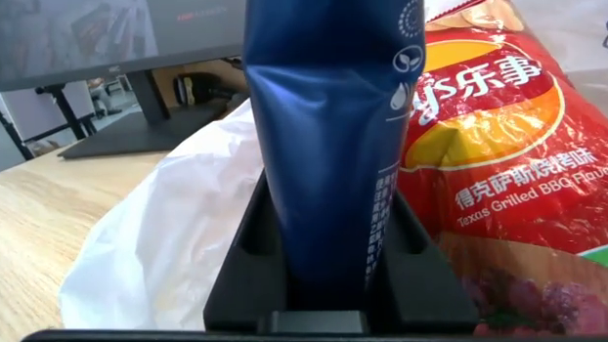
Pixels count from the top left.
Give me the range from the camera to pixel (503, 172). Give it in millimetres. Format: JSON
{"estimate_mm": 120}
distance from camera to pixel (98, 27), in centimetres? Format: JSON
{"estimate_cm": 47.2}
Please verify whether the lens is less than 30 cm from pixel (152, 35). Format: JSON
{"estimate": false}
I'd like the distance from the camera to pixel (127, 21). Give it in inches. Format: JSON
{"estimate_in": 18.1}
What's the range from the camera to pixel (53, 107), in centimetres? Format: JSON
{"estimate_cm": 85.2}
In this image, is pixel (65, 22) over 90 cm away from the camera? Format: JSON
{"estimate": false}
